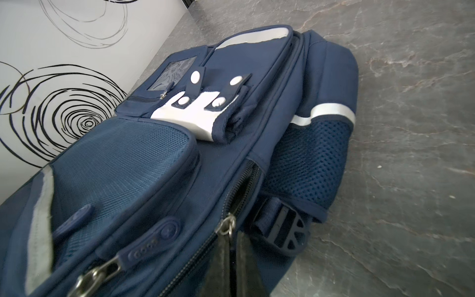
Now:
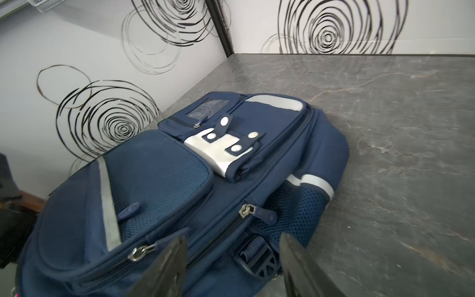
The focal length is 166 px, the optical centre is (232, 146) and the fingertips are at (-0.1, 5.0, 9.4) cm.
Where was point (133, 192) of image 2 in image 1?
[87, 193]
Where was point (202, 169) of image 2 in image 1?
[178, 138]
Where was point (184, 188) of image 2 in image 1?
[156, 167]
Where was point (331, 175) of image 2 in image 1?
[350, 98]
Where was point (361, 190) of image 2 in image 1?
[386, 119]
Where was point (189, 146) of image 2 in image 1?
[158, 119]
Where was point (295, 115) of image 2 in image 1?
[282, 42]
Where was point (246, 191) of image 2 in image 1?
[246, 147]
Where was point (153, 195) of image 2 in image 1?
[113, 188]
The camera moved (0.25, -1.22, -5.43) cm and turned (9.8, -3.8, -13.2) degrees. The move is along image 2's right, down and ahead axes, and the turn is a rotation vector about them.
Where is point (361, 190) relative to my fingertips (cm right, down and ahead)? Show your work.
Same point in image 1: (386, 119)
Lens distortion: small
With the camera's turn undone = (386, 119) rotated by (-9.8, 3.8, 13.2) degrees = (408, 186)
Shift in x = 408 - 361 = 47 px
Pixels from centre = 408 - 232 = 176 px
Depth = (focal length * move right - pixels from centre * move ahead) / shift = (166 * 0.25 - 176 * (-5.43)) / 47 = (41.5 - (-955.68)) / 47 = 997.18 / 47 = 21.2 cm
Right of the camera: about 16.6 cm
Down from the camera: about 5.2 cm
Offset = (right, down, depth) - fingertips = (16.6, 5.2, 21.2) - (-0.1, 5.0, 9.4) = (16.7, 0.2, 11.8) cm
Is that point where the fingertips would close? no
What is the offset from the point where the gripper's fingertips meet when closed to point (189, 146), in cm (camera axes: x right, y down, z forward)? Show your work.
Same point in image 1: (158, 119)
Lens distortion: small, but non-square pixels can throw off triangulation
Depth by eye: about 25.0 cm
Right of the camera = (x - centre x) * depth / focal length = (189 - 232) * 25.0 / 166 = -6.5 cm
Down from the camera = (y - centre y) * depth / focal length = (146 - 146) * 25.0 / 166 = 0.0 cm
Offset = (right, down, depth) - fingertips = (-6.5, 0.0, 25.0) - (-0.1, 5.0, 9.4) = (-6.4, -5.0, 15.6) cm
Is that point where the fingertips would close? no
